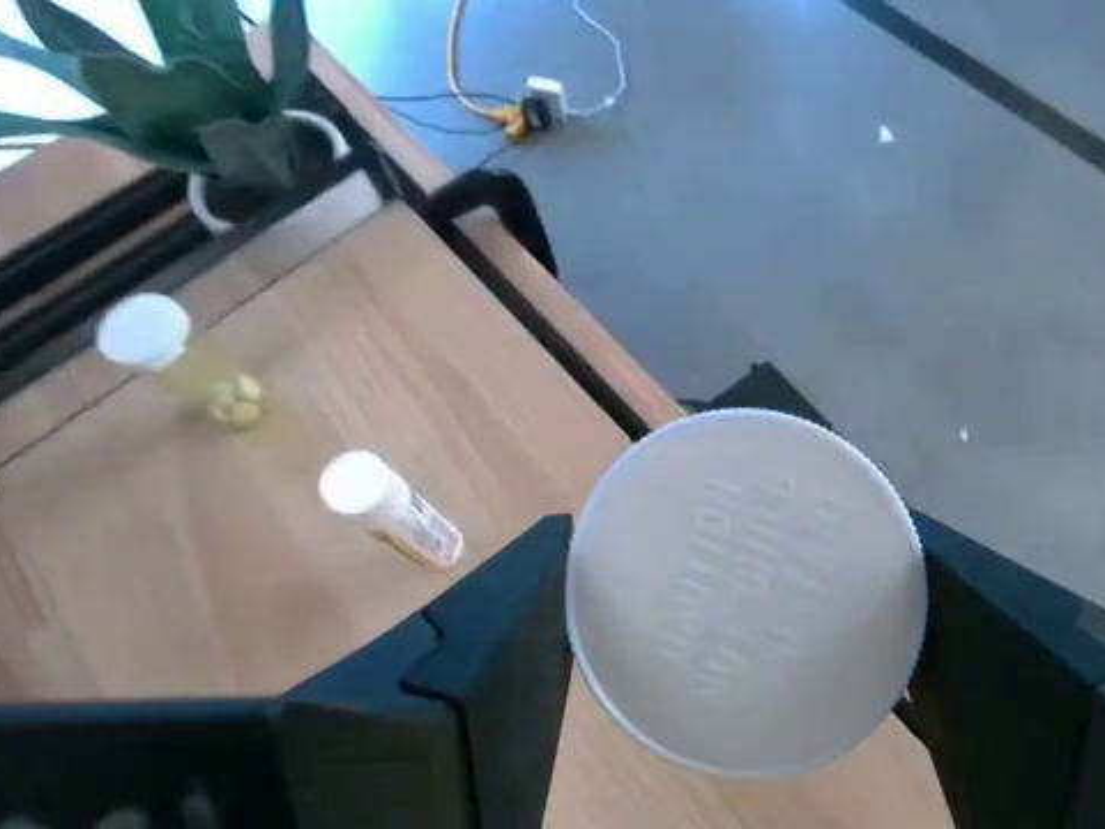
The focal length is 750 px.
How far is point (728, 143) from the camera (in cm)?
160.0
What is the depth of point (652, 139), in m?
1.617
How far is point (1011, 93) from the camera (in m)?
1.619
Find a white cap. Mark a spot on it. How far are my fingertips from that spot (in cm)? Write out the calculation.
Where the fingertips would meet: pixel (733, 543), depth ≈ 10.9 cm
White cap: pixel (747, 586), depth ≈ 9.5 cm
Ahead = object depth - fingertip depth = 9.5 - 10.9 = -1.4 cm
Right of the fingertips ≈ 0.0 cm
Down from the fingertips ≈ 0.3 cm
Straight-line distance = √(ahead² + right² + down²) = √((-1.4)² + 0.0² + 0.3²) = 1.4 cm
